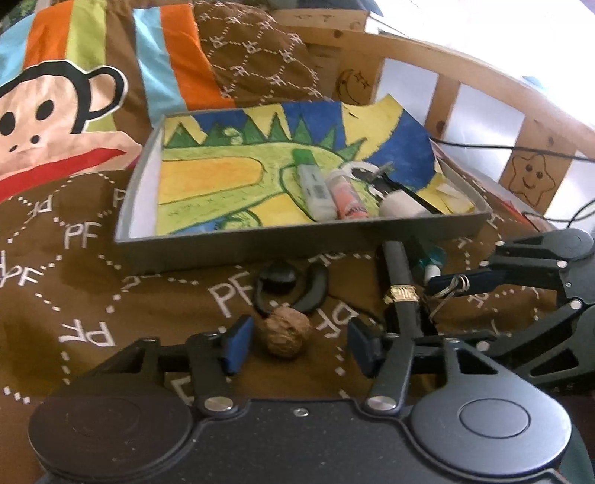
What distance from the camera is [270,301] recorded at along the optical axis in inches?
6.99

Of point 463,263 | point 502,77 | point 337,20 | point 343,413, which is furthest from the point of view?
point 337,20

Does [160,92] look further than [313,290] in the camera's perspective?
Yes

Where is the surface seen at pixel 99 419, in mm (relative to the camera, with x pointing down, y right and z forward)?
(39, -48, 44)

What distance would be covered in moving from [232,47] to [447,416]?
0.604m

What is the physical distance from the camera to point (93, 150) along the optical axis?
259mm

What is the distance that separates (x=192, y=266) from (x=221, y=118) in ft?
0.832

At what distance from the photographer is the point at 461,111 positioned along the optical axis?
1.427 feet

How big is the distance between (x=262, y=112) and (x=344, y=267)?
268 millimetres

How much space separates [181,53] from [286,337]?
0.518m

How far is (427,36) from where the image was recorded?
1.463 meters

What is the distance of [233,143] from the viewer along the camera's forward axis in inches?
12.97

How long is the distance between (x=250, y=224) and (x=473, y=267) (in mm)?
213

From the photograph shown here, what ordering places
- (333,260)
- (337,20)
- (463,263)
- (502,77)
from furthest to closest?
(337,20) > (502,77) > (463,263) > (333,260)

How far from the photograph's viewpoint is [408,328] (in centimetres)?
15.8

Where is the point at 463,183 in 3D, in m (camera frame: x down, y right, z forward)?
(-0.089, 0.198, 0.291)

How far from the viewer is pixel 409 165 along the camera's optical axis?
34.1 centimetres

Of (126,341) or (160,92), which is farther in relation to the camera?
(160,92)

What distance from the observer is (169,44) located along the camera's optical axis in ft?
1.188

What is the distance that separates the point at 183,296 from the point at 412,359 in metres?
0.136

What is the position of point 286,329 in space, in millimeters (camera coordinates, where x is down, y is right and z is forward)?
(40, -8, 147)

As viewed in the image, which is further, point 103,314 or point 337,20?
point 337,20

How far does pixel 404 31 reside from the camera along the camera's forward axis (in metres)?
0.591
